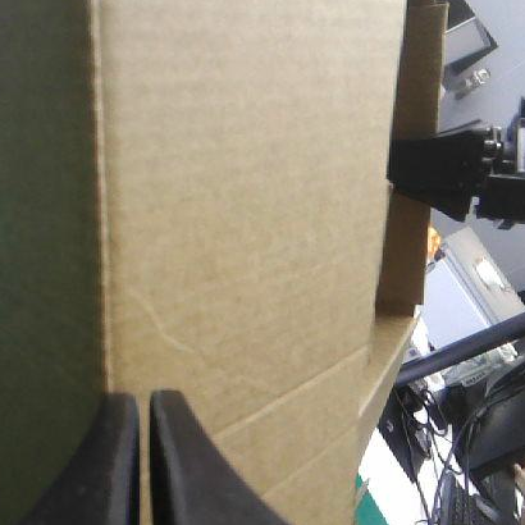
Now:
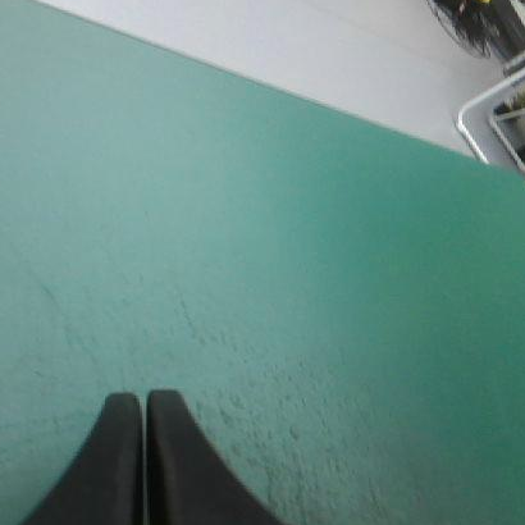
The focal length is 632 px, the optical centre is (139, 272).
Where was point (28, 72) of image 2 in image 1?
out of view
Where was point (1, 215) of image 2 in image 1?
out of view
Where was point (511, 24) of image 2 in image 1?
out of view
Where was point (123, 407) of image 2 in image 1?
on the gripper
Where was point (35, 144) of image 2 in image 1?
out of view
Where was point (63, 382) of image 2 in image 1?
out of view
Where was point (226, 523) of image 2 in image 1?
on the gripper
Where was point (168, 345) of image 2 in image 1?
out of view
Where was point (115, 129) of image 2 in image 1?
out of view
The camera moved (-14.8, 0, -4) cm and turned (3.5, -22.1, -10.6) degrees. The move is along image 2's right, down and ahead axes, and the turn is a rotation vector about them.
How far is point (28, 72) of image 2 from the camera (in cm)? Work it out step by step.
Same point in image 1: out of view, so can't triangulate
Depth ≈ 44.7 cm
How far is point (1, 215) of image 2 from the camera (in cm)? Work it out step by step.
Same point in image 1: out of view, so can't triangulate
Depth ≈ 37.5 cm
